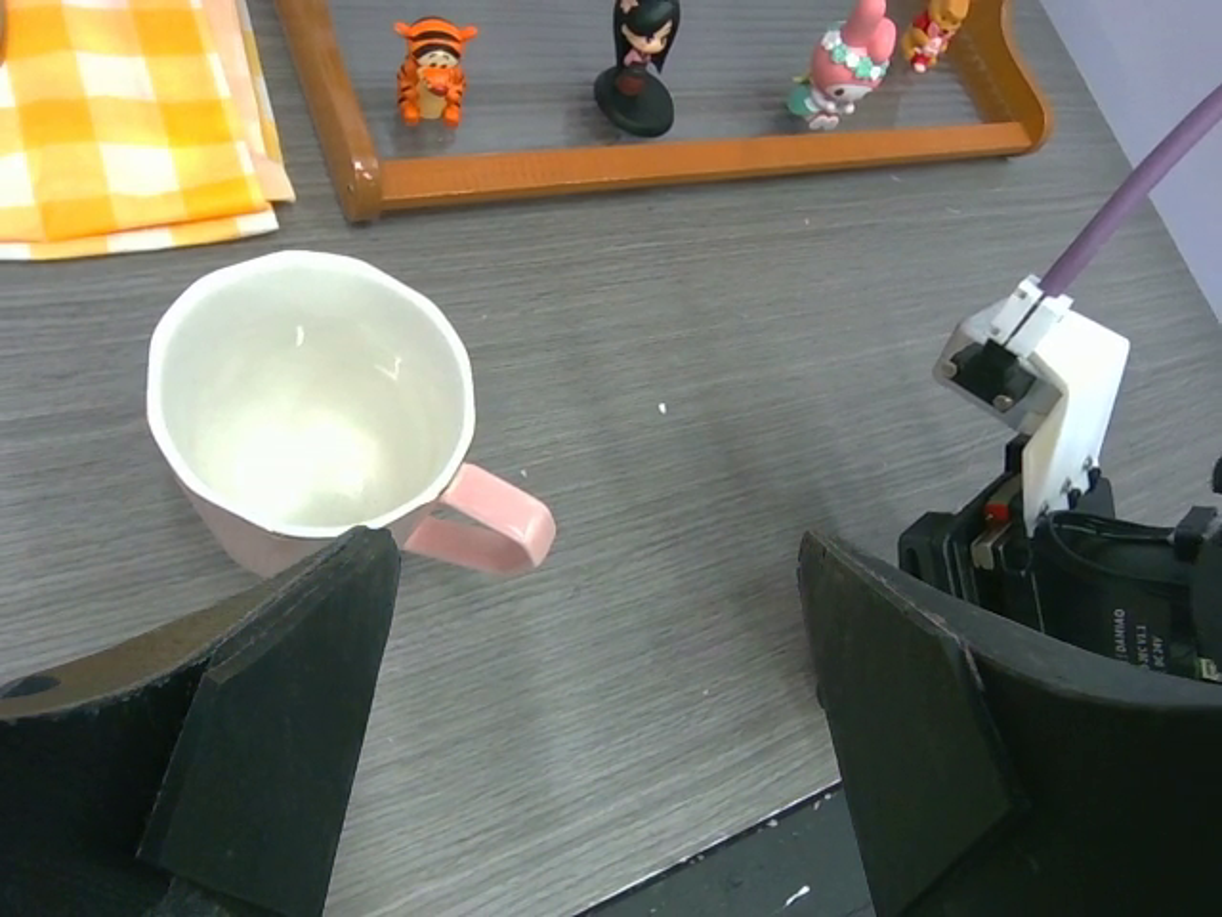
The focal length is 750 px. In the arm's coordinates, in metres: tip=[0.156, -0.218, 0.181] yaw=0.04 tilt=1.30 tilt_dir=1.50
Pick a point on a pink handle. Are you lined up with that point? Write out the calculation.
Pink handle: at (510, 539)
Going straight down, the gripper lands at: (441, 666)
Gap right in the picture: about 0.000 m
Gap up in the picture: about 0.023 m
Picture right, in the arm's axes = (cos(yaw), sin(yaw)) = (cos(0.04), sin(0.04)) = (0.999, 0.040)
Picture up, in the arm's axes = (-sin(yaw), cos(yaw)) = (-0.040, 0.999)
Move = gap right * picture right + gap up * picture up = 0.000 * (0.999, 0.040) + 0.023 * (-0.040, 0.999) = (-0.001, 0.023) m
Goal = tip + move = (0.156, -0.218) + (-0.001, 0.023) = (0.155, -0.195) m
Distance to move = sqrt((-0.001)^2 + 0.023^2) = 0.023 m
Lined up (within 0.02 m)? 0.023 >= 0.02, so no
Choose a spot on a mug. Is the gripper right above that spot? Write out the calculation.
Mug: at (312, 386)
Going straight down, the gripper lands at: (441, 666)
Gap right in the picture: about -0.062 m
Gap up in the picture: about 0.088 m
Picture right, in the arm's axes = (cos(yaw), sin(yaw)) = (cos(0.04), sin(0.04)) = (0.999, 0.040)
Picture up, in the arm's axes = (-sin(yaw), cos(yaw)) = (-0.040, 0.999)
Move = gap right * picture right + gap up * picture up = -0.062 * (0.999, 0.040) + 0.088 * (-0.040, 0.999) = (-0.065, 0.085) m
Goal = tip + move = (0.156, -0.218) + (-0.065, 0.085) = (0.091, -0.133) m
Distance to move = sqrt((-0.065)^2 + 0.085^2) = 0.107 m
Lined up (within 0.02 m)? 0.107 >= 0.02, so no
